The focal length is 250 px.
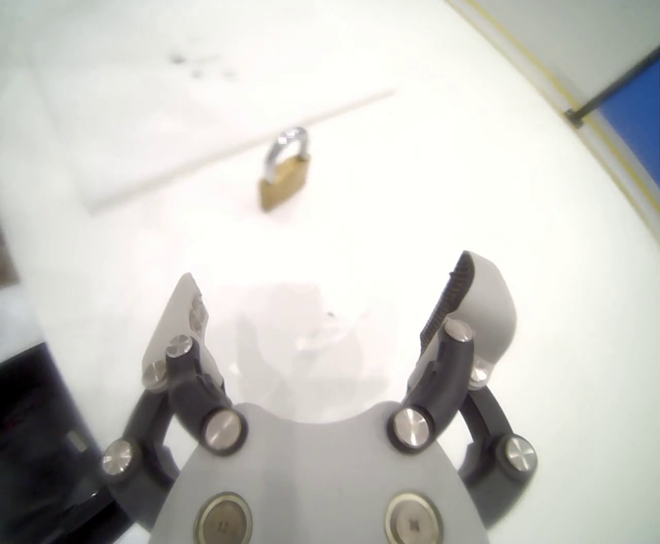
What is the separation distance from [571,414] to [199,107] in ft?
1.369

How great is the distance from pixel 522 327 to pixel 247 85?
1.083 ft

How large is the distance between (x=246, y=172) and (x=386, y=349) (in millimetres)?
175

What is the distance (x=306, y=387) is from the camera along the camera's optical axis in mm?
162

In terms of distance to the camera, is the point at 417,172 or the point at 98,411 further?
the point at 417,172

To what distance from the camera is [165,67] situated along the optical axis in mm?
207

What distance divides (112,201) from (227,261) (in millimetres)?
92

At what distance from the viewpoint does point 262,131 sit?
0.211m

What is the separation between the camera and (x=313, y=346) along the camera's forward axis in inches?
6.72

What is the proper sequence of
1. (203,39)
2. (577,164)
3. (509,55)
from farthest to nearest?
(509,55) → (577,164) → (203,39)

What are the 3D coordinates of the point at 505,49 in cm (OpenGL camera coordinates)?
(111.7, 130.0, -140.9)

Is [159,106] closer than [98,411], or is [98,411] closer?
[98,411]

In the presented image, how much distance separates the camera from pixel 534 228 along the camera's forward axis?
0.248m

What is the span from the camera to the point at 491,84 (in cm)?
30.7

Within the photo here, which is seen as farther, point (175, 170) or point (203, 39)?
point (203, 39)

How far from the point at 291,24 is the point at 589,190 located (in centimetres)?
41.1

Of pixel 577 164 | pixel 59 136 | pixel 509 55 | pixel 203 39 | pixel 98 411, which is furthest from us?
pixel 509 55

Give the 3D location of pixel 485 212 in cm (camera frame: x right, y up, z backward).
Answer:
(15.9, 4.7, -23.9)

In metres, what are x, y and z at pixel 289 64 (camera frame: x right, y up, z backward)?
(-0.035, 0.195, -0.240)

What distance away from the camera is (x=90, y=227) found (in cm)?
16.2

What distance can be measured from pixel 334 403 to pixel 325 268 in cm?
9.4

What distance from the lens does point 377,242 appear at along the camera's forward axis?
0.204 meters

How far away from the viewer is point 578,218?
0.269 meters
